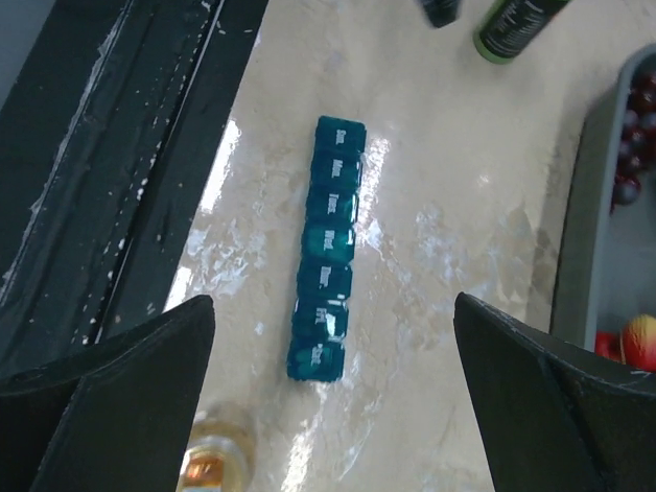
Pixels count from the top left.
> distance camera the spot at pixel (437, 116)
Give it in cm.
About 37.0 cm from the camera.
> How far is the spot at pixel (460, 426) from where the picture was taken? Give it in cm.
About 31.8 cm from the camera.
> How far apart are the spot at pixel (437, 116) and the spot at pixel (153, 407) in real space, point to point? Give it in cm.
~34.3 cm
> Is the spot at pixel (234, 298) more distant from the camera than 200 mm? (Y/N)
Y
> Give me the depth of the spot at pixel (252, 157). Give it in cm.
Roughly 33.5 cm.
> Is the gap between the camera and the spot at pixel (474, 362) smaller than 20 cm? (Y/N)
Y
